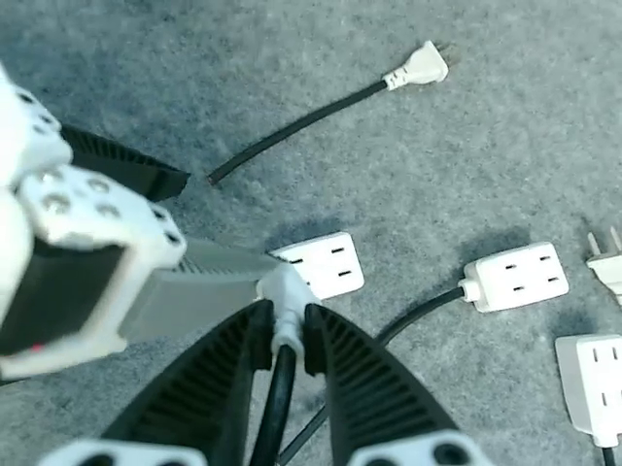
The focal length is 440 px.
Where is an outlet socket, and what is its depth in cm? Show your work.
Position in the image: (315, 264)
Edges: (310, 239), (328, 298)
Size in the image = sqrt((328 - 310)**2 + (298 - 239)**2) = 62 px
Real size ~ 3.1 cm
Depth = focal length * real size / size in the image = 440 * 3.1 / 62 = 22.0 cm
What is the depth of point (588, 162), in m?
0.28
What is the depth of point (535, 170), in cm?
27.3
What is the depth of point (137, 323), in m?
0.12
